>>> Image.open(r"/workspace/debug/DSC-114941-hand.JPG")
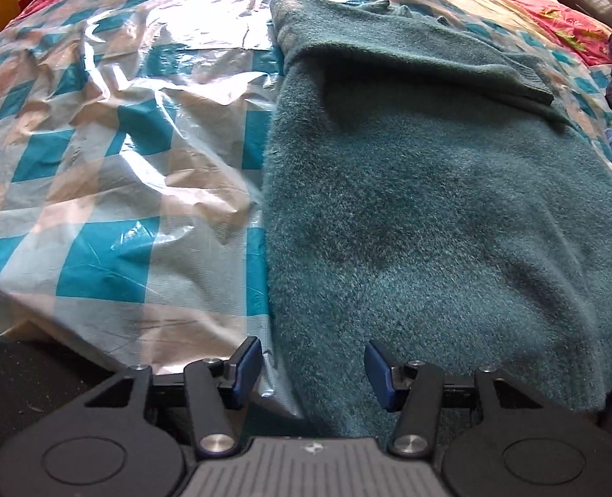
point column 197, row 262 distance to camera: 16.6 centimeters
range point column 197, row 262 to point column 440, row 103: 26.3 centimeters
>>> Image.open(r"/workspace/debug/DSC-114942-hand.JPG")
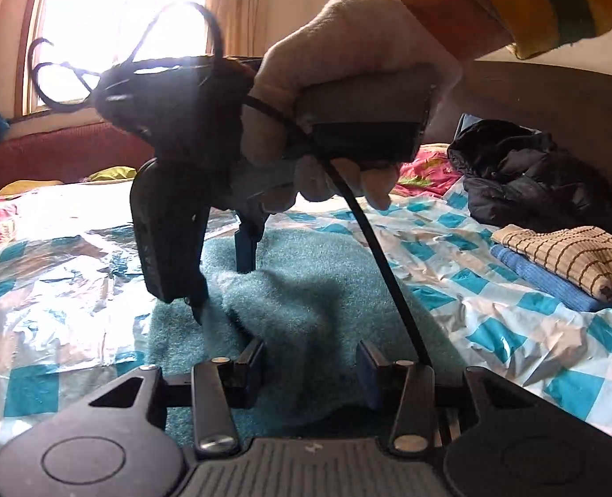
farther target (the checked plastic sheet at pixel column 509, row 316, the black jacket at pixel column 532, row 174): the black jacket
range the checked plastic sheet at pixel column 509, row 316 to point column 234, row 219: 46.0 centimeters
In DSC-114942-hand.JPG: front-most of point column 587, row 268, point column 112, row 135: point column 587, row 268
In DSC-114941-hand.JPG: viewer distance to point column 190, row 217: 17.8 centimeters
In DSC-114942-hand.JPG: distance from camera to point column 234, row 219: 57.6 centimeters
